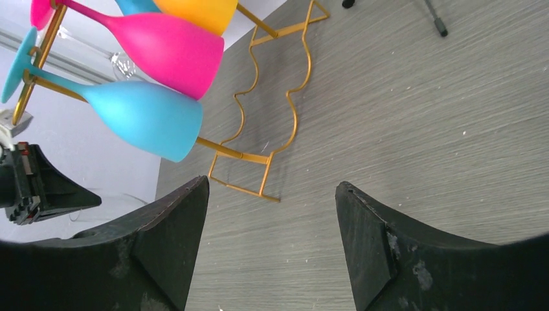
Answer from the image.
range to pixel (208, 80) (inches): 12.7
range to pixel (442, 190) (inches): 11.7
range to pixel (130, 230) (inches): 3.1
range to pixel (337, 81) (inches): 17.4
range to pixel (504, 100) (inches): 11.1
range to pixel (320, 253) (inches): 14.8
pixel (367, 13) distance from lens (inches): 17.3
